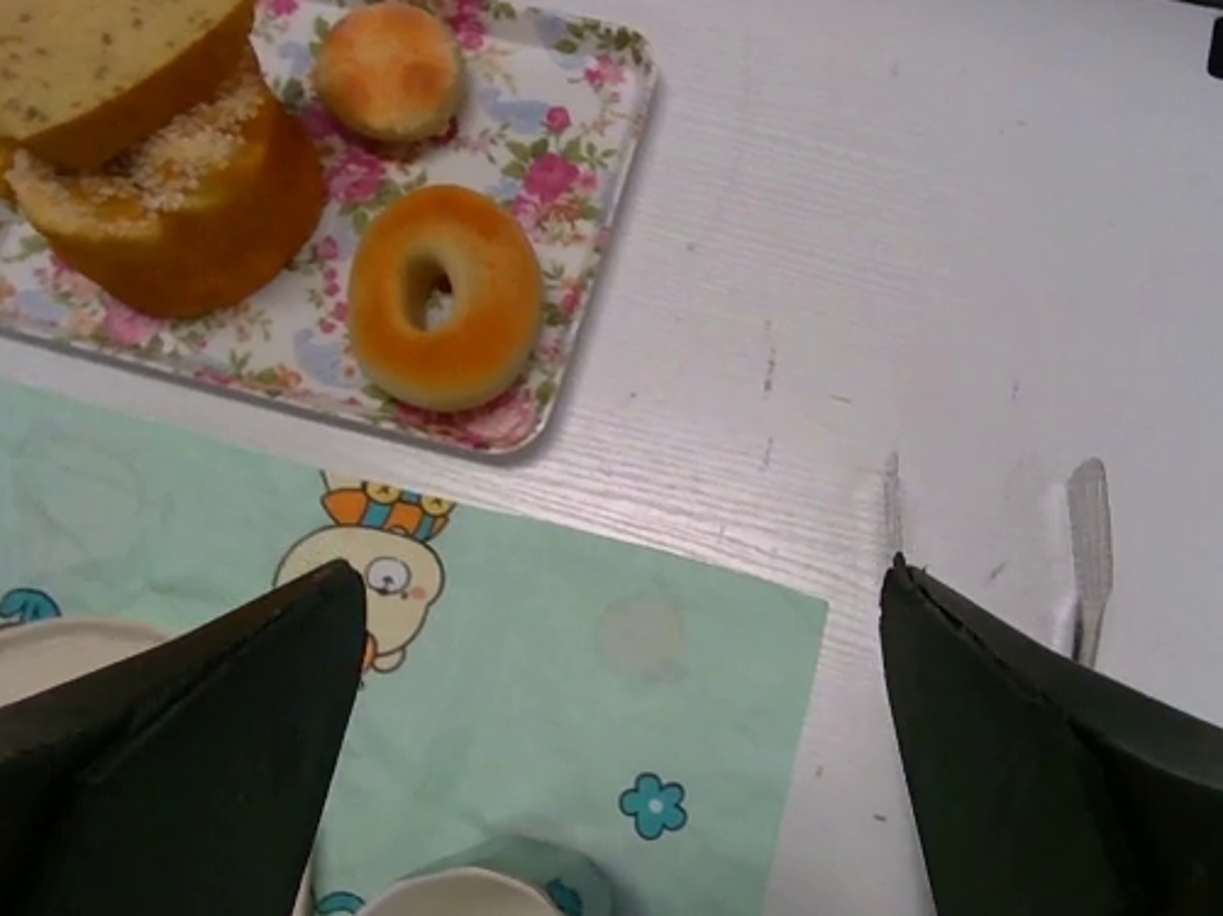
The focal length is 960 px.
Q: Judging by the image, how wide do you think the small bun seen at 389,69 is? In inches, please. Roughly is fine. Tell me briefly.
A: About 3 inches.
Q: what depth is the small bun seen at 389,69 at
In inches, please. Roughly is fine. Tell me briefly.
A: Around 17 inches.
